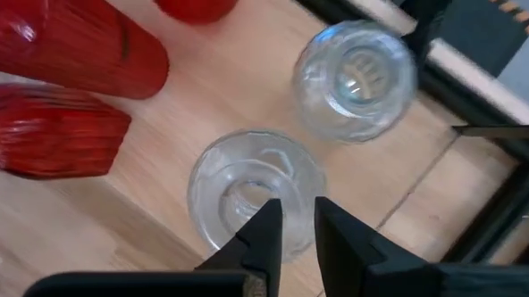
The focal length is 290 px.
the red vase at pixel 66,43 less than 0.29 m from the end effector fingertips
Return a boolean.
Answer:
true
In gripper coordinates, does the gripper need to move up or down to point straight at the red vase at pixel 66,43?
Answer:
up
